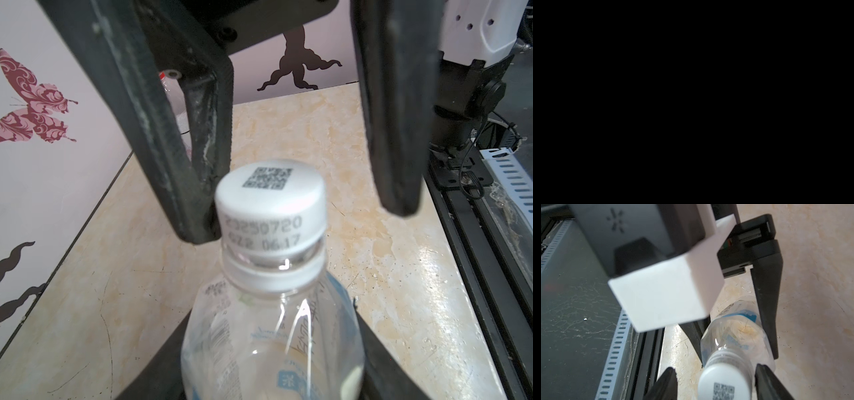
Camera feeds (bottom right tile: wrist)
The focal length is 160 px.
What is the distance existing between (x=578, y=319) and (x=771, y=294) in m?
0.538

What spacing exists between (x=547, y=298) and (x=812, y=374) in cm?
74.1

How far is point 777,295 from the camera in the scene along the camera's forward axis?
106mm

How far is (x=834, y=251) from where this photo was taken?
0.387m

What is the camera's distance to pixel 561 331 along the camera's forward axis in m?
0.486

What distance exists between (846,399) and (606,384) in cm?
49.5

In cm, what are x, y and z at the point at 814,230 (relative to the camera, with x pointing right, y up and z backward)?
(35.7, 20.3, -42.5)

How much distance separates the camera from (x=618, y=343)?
435mm

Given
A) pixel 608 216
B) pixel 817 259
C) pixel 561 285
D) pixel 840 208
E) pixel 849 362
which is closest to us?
pixel 608 216

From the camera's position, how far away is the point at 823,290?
14.18 inches

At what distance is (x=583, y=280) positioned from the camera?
54.2cm

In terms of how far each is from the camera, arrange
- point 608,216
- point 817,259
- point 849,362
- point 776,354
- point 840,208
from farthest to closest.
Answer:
point 840,208 → point 817,259 → point 849,362 → point 776,354 → point 608,216

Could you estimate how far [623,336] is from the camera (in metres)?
0.440

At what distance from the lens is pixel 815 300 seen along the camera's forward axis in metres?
0.356

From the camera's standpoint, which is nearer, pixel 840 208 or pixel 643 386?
pixel 643 386

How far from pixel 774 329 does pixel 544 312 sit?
644 millimetres

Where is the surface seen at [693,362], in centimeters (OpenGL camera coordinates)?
(-0.5, -12.4, -37.6)

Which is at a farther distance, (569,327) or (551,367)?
(569,327)

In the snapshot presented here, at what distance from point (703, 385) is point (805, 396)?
322mm

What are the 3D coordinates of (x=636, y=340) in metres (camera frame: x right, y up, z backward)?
(-0.148, -0.085, -0.427)

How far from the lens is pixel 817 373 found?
1.017ft

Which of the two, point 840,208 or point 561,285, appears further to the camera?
point 561,285
